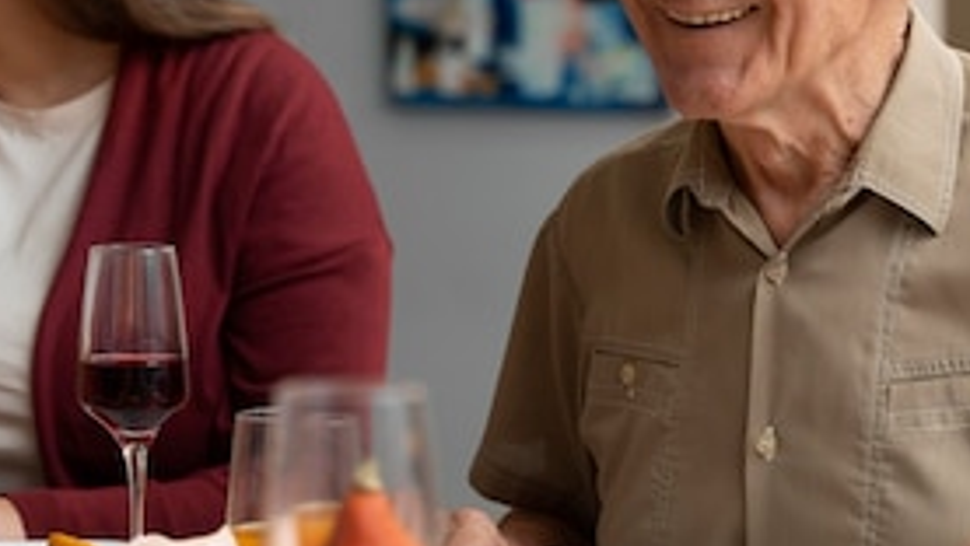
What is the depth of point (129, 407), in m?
2.15
